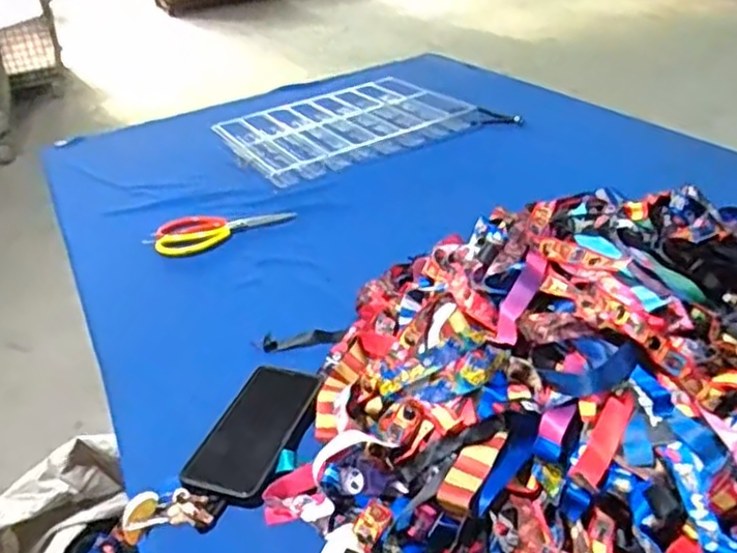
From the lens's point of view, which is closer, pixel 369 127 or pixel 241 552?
pixel 241 552

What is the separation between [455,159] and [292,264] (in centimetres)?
42.9

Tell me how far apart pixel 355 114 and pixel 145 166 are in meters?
0.436

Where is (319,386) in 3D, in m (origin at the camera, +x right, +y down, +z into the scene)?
(-0.049, 0.110, 0.709)

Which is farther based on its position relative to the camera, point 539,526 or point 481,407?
point 481,407

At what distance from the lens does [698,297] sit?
63.4 centimetres

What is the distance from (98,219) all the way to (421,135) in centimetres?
60.0

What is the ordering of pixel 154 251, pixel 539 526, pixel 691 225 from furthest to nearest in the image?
pixel 154 251
pixel 691 225
pixel 539 526

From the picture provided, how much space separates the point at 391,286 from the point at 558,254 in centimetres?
22.6

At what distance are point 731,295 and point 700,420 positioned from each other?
0.188 metres

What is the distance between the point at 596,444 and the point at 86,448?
86.1 centimetres

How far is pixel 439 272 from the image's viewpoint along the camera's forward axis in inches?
29.82

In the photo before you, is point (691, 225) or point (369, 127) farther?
point (369, 127)

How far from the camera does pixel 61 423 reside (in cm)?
189.1

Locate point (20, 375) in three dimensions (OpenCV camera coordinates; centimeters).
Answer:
(-99.4, 28.2, 203.3)

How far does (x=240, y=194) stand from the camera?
123.3 cm

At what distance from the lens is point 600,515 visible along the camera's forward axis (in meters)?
0.523

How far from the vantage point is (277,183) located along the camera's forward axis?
1.246m

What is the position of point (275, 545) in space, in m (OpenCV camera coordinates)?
(-0.077, 0.224, 0.595)

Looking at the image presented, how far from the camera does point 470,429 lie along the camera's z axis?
566mm

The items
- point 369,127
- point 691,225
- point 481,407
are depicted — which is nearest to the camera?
point 481,407

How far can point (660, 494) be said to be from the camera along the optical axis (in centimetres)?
47.5

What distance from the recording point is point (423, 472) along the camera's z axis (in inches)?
21.69
